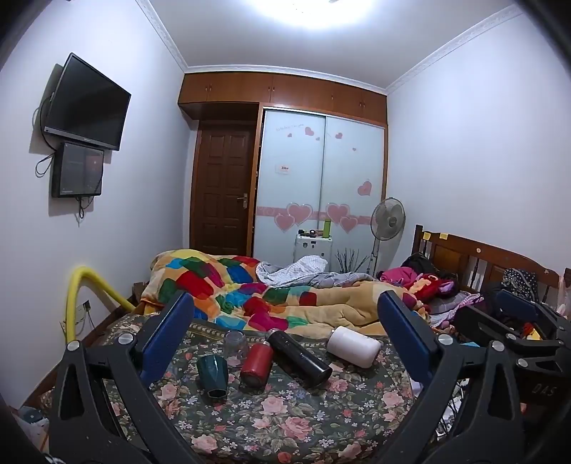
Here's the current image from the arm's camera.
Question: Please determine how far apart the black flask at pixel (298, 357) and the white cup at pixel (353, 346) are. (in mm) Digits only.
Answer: 145

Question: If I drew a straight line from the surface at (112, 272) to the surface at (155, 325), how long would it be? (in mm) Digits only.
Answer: 1760

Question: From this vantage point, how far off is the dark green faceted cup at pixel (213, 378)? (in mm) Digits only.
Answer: 365

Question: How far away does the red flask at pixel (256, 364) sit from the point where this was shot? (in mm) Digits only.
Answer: 426

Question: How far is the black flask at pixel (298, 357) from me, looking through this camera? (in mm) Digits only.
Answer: 461

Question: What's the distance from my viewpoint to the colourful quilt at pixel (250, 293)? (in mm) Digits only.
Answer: 1045

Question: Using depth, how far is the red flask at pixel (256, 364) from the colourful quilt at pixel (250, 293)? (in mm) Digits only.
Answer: 628

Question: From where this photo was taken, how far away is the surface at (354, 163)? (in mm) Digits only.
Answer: 2372

